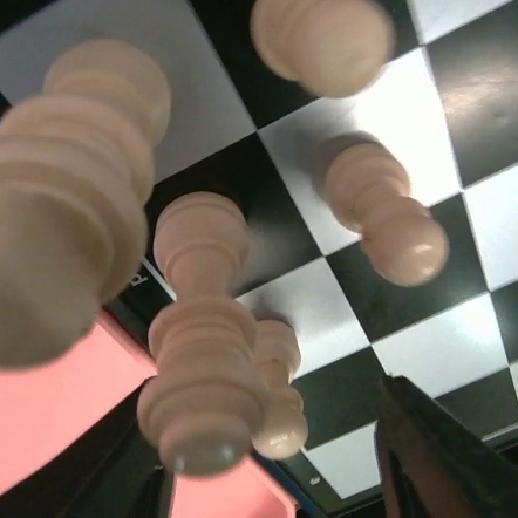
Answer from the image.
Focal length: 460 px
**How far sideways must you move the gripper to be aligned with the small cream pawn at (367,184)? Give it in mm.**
Right 15 mm.

